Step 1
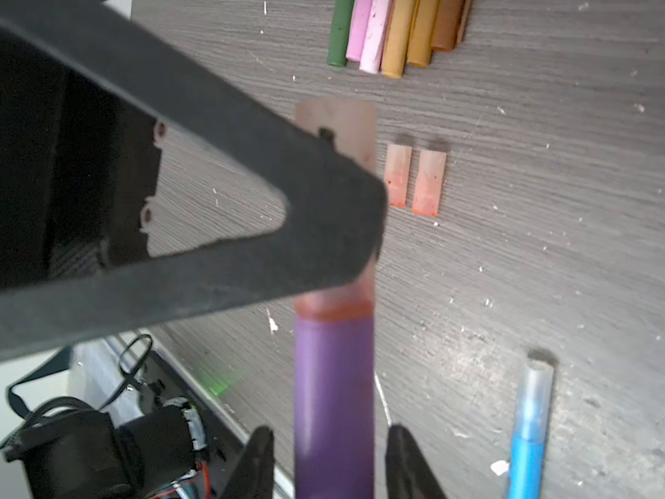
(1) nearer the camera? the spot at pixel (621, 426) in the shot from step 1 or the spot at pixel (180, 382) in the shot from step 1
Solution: The spot at pixel (621, 426) in the shot from step 1
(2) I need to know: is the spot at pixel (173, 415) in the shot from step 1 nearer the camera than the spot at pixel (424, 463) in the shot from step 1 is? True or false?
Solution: False
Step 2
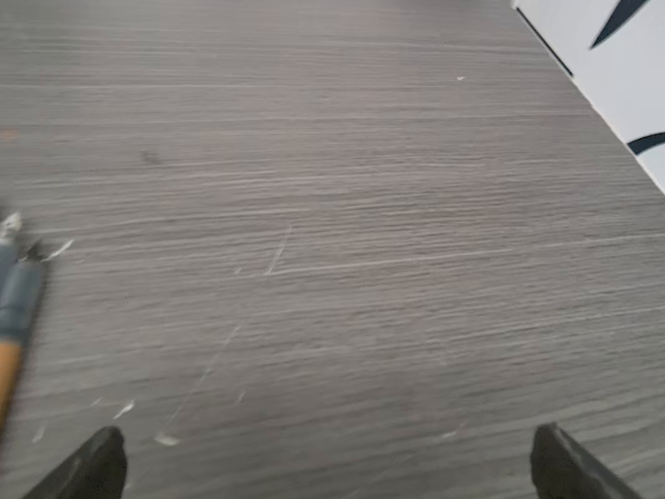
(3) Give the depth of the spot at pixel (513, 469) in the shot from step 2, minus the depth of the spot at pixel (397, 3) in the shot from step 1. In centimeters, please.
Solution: -8.7 centimetres
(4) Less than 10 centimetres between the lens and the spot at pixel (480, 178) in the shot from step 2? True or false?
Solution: False
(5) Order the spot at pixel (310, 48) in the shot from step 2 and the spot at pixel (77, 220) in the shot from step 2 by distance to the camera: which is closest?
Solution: The spot at pixel (77, 220) in the shot from step 2
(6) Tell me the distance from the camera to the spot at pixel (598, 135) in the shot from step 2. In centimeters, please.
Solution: 28.4 centimetres
